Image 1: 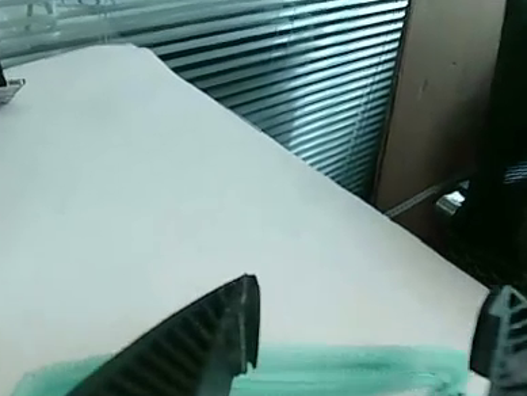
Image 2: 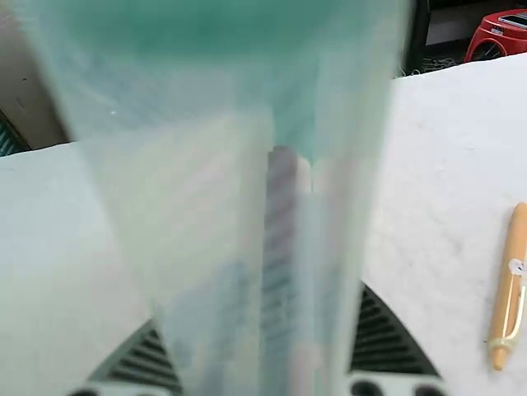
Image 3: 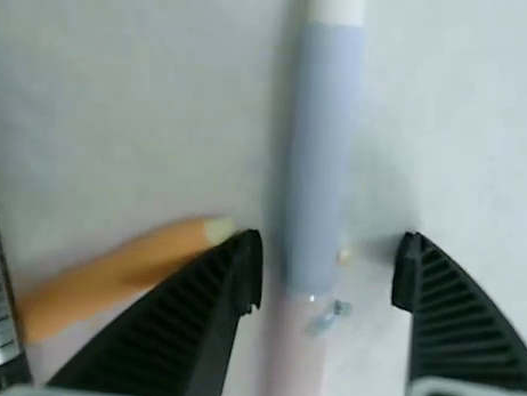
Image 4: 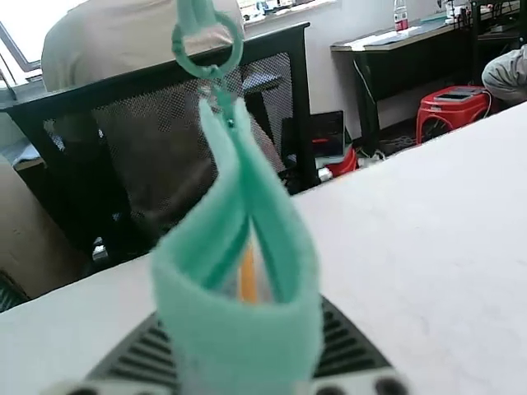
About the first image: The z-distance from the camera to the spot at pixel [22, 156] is fifty-two centimetres.
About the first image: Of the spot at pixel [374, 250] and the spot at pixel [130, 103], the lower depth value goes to the spot at pixel [374, 250].
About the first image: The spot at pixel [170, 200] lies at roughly fifty-one centimetres from the camera.
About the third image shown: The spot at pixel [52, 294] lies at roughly thirteen centimetres from the camera.
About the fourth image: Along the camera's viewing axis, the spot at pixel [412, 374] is twenty-two centimetres out.
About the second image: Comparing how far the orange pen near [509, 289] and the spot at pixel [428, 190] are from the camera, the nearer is the orange pen near [509, 289].
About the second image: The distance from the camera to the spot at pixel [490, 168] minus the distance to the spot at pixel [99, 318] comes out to seven centimetres.
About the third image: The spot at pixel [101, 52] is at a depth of eleven centimetres.
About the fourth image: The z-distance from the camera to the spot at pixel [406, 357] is twenty-three centimetres.
